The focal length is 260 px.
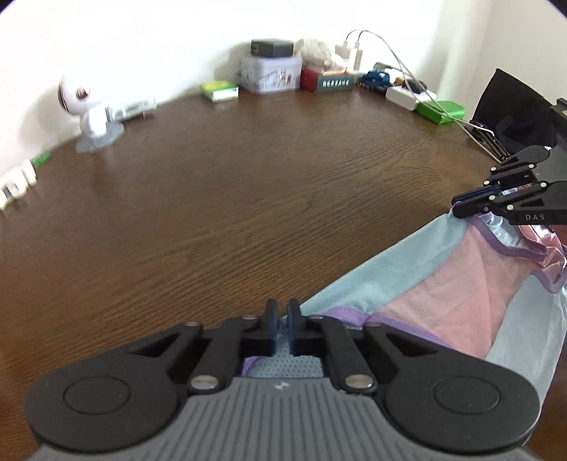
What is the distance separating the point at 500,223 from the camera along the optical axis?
9.69 inches

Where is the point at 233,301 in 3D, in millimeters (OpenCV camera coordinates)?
(-34, 41, 174)

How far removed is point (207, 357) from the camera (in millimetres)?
70

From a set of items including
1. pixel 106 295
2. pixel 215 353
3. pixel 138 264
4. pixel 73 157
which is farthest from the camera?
pixel 73 157

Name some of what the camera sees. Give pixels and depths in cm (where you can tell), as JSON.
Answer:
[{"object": "brown wooden table", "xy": [230, 198], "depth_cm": 23.7}, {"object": "black chair", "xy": [514, 116]}]

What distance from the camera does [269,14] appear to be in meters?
0.364

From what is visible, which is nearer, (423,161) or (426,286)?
(426,286)

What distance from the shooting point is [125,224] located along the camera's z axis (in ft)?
0.683

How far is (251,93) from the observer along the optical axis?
41.5cm

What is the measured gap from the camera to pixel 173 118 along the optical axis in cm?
34.1

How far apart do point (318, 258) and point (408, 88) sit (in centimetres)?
45.6

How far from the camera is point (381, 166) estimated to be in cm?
29.3

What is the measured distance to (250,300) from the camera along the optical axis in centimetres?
17.6

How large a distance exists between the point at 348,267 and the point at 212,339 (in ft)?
0.445

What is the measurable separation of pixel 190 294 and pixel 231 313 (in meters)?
0.033

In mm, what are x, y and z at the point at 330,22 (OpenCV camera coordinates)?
(100, -478, 429)

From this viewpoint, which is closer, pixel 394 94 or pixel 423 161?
pixel 423 161

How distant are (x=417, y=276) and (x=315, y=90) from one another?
39.1 centimetres
